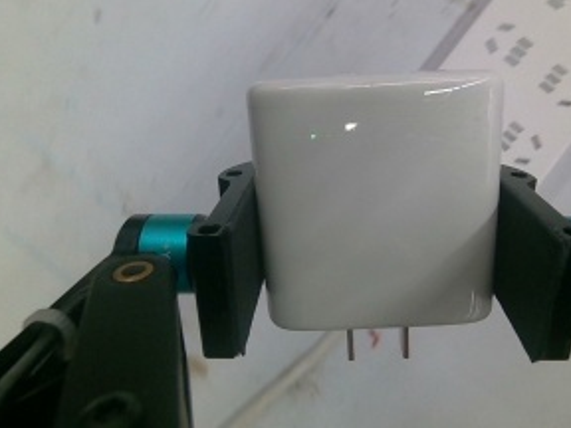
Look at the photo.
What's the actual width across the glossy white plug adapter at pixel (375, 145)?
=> 4.8 cm
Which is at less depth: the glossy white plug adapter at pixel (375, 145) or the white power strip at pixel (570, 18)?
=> the glossy white plug adapter
